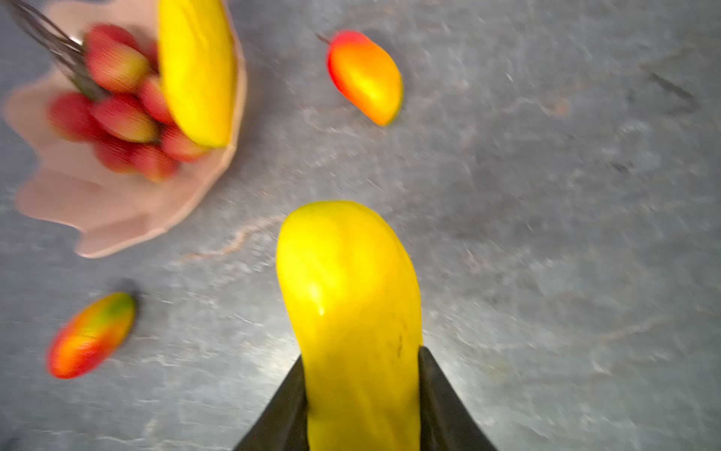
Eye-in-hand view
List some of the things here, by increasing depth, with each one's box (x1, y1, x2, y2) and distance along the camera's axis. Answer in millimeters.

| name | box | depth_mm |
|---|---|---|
| red strawberry | [85, 42, 151, 93] | 207 |
| red and yellow mango | [327, 31, 403, 126] | 207 |
| red strawberry | [47, 92, 107, 141] | 210 |
| red strawberry | [92, 94, 158, 143] | 214 |
| red strawberry | [139, 75, 174, 124] | 215 |
| red strawberry | [83, 24, 141, 52] | 227 |
| red and yellow mango | [47, 293, 136, 379] | 239 |
| red strawberry | [161, 126, 210, 162] | 239 |
| red strawberry | [131, 145, 179, 183] | 242 |
| red strawberry | [94, 136, 136, 173] | 243 |

